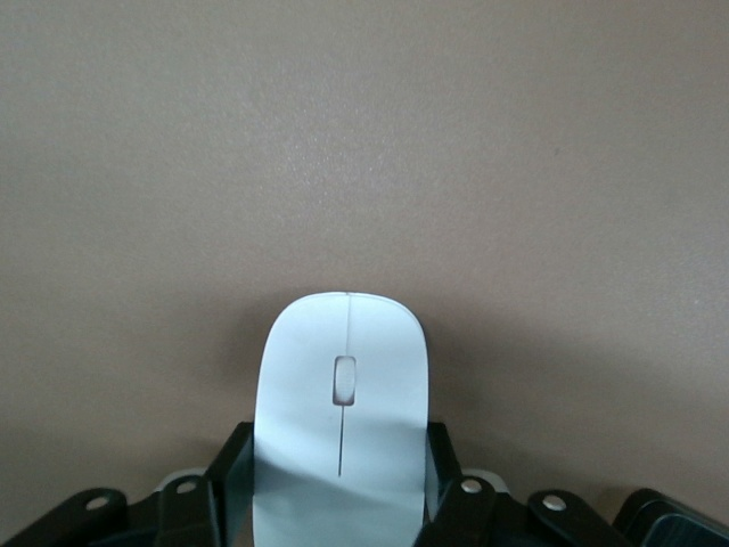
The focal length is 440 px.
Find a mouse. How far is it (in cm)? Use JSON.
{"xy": [340, 422], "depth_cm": 14.7}
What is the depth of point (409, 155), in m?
0.161
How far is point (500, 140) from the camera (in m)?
0.162
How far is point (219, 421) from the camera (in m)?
0.168
